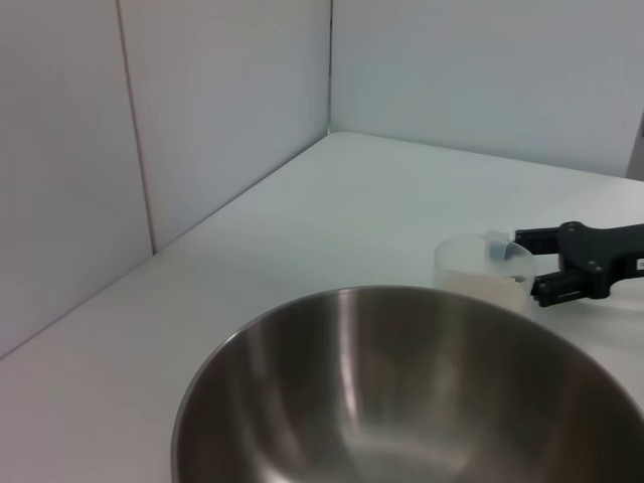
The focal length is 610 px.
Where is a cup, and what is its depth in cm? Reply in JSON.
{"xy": [481, 268], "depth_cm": 48.3}
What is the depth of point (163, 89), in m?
0.55
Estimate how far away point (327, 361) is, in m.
0.38
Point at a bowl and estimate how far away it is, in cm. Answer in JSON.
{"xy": [423, 404], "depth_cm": 39.3}
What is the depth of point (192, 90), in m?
0.59
